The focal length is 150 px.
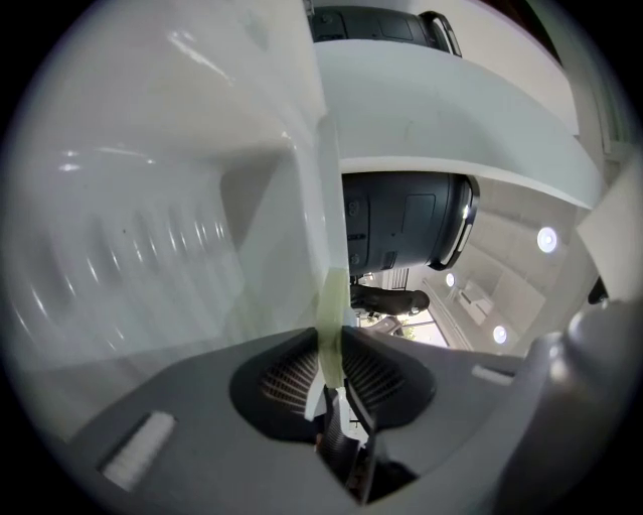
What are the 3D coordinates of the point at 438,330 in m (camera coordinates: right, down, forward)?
(4.519, 2.827, 4.691)

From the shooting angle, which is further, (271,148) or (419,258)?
(419,258)

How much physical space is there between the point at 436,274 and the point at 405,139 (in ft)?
22.48

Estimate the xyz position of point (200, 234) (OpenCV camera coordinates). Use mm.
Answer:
(-72, -14, 77)

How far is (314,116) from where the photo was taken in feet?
0.41

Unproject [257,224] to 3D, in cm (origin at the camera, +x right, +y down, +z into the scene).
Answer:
(-4.7, -2.4, 10.5)

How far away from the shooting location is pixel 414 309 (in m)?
1.03

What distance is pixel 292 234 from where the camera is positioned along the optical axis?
0.12 meters

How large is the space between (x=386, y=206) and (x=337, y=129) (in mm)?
378

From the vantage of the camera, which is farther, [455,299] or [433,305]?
[433,305]

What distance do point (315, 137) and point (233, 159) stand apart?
10.6 cm

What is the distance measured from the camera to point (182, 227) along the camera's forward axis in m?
0.07

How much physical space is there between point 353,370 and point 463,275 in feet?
20.84

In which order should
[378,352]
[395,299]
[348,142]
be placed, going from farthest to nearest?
[395,299] → [348,142] → [378,352]

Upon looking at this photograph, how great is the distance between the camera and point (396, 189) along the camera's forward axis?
0.45 meters

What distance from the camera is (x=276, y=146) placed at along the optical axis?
0.277 feet

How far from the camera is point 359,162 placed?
22.9 centimetres

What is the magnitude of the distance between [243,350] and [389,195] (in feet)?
1.79

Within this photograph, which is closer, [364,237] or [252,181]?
[252,181]

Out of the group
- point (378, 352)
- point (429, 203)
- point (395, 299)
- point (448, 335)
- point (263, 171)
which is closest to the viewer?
point (378, 352)

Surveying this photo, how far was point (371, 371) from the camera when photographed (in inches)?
2.73

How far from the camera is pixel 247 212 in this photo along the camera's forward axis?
9.8 cm

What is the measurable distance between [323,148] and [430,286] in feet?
23.06
